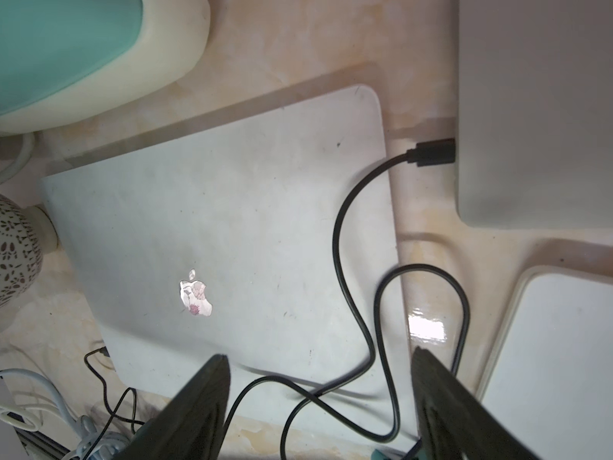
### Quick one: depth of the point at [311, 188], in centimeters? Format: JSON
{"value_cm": 14.0}

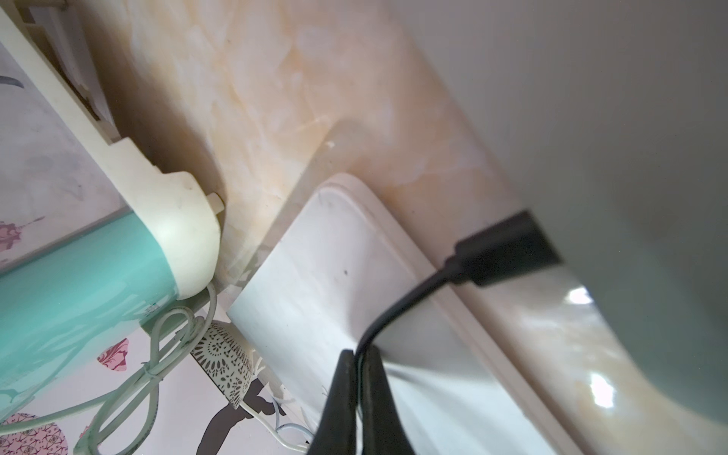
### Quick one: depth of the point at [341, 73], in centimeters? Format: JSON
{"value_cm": 6.1}

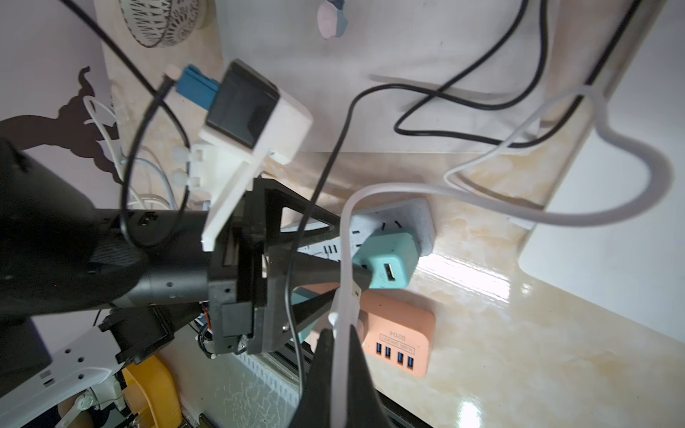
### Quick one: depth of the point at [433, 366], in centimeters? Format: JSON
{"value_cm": 25.1}

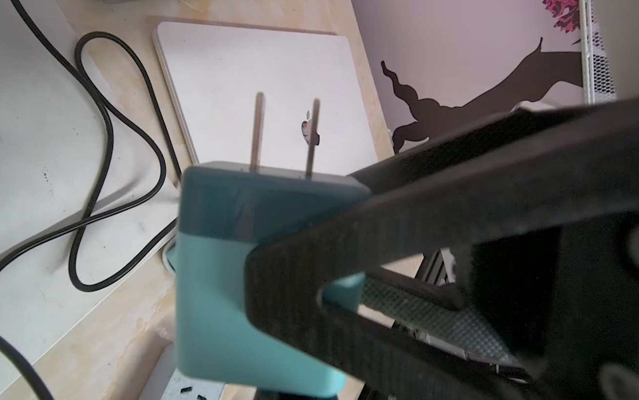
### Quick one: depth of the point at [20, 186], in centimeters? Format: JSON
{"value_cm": 15.6}

